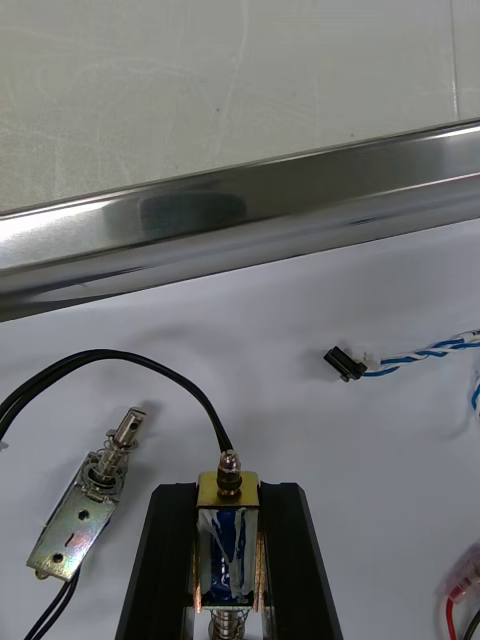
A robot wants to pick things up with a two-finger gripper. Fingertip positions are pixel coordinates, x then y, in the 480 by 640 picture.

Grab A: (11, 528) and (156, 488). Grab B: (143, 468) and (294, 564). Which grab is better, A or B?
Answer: A

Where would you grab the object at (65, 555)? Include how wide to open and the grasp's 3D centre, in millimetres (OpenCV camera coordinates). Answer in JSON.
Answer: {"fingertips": [[41, 456], [150, 512]], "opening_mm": 37, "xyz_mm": [-39, 52, 116]}

